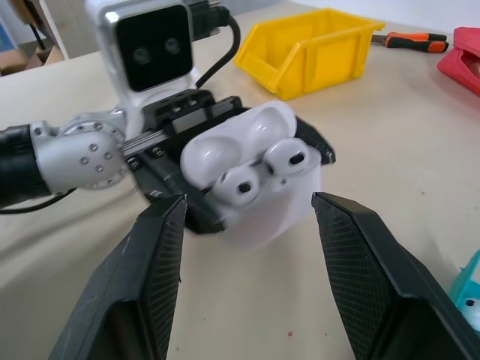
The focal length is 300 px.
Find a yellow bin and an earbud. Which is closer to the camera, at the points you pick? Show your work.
Yellow bin: at (297, 55), depth ≈ 39.1 cm
Earbud: at (287, 157), depth ≈ 13.5 cm
Depths: 13.5 < 39.1
Closer to the camera: earbud
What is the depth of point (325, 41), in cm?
40.4
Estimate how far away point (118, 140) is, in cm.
23.7
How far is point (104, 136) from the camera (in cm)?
23.0
